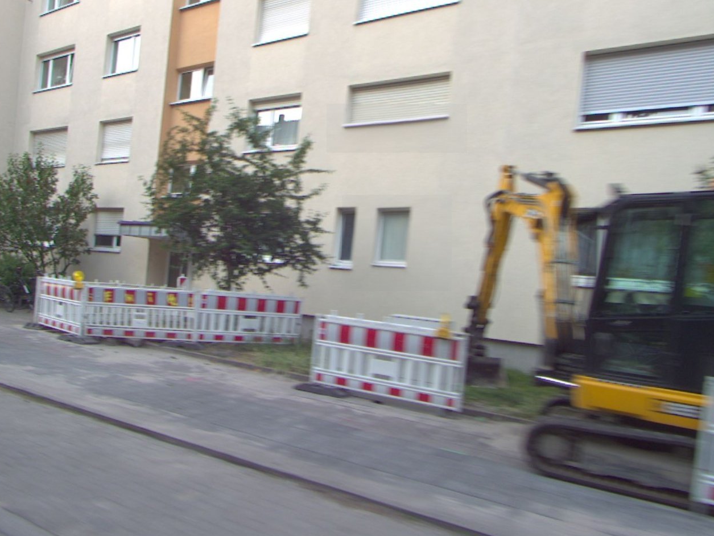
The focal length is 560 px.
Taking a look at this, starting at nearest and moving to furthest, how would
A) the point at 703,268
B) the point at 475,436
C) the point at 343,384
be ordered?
1. the point at 703,268
2. the point at 475,436
3. the point at 343,384

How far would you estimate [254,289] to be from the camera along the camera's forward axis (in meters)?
14.4

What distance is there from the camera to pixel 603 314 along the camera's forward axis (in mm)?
5415

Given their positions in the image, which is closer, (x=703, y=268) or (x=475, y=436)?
(x=703, y=268)

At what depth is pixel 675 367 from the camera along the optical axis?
5.11m

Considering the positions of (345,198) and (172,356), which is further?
(345,198)

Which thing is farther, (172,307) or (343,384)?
(172,307)

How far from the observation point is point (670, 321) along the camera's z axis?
16.9 ft

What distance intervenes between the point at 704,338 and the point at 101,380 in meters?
6.64

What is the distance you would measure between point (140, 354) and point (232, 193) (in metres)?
3.23

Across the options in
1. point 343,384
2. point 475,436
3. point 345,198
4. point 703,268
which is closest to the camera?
point 703,268

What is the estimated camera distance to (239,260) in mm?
11563

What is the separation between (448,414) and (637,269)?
3309 mm

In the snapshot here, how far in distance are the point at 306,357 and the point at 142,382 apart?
3.48 meters

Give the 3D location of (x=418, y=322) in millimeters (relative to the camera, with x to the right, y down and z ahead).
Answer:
(1274, 1124, 12227)

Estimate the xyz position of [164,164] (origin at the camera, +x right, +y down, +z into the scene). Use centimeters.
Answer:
(-402, -209, 1148)

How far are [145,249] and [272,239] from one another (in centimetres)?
802

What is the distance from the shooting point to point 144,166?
16821mm

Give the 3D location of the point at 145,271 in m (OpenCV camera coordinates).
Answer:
(-6.42, 0.10, 16.44)

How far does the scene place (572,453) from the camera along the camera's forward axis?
17.7 ft

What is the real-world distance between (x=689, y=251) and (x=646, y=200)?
54 centimetres

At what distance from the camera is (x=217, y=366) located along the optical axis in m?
9.31

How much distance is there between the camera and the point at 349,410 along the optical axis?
7082 millimetres
